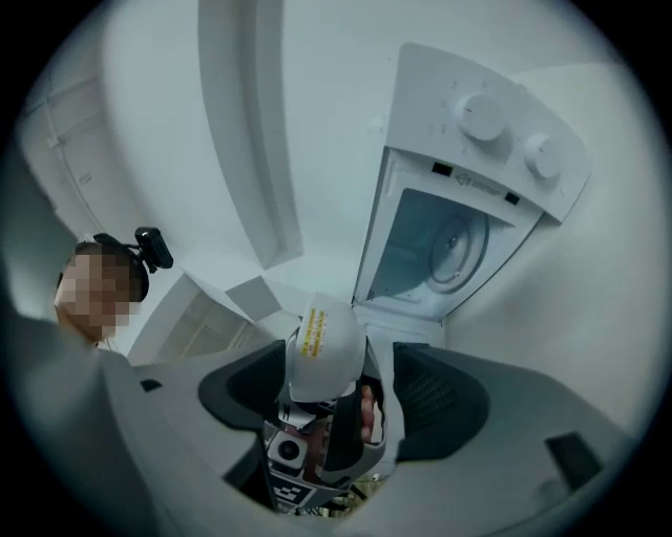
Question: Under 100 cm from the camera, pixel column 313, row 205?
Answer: Yes.

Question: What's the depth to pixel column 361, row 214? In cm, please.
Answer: Pixel column 361, row 214 sits about 52.3 cm away.

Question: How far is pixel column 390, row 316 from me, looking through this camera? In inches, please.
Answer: Looks like 13.9 in.

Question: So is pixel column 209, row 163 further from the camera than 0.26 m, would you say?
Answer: Yes.

